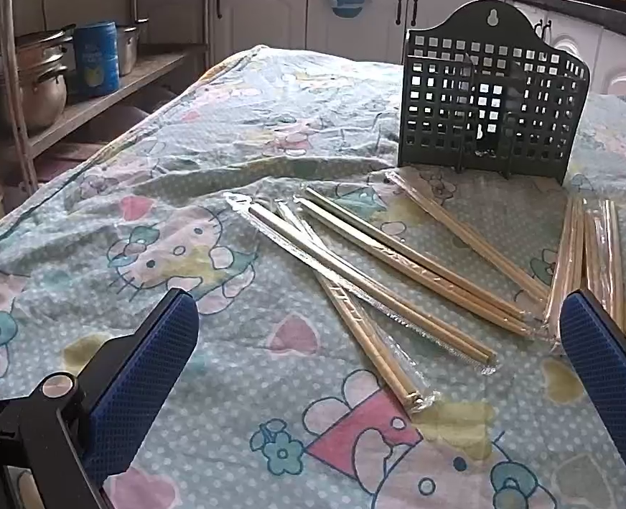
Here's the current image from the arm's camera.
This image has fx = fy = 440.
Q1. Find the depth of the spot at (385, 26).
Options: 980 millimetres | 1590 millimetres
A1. 1590 millimetres

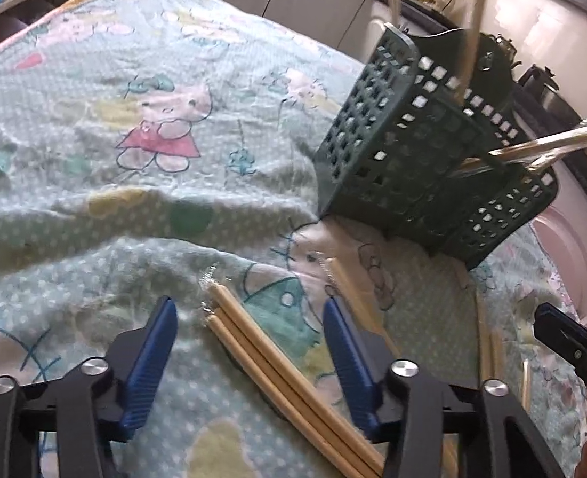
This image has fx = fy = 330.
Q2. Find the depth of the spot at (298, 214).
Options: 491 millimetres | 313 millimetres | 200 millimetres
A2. 200 millimetres

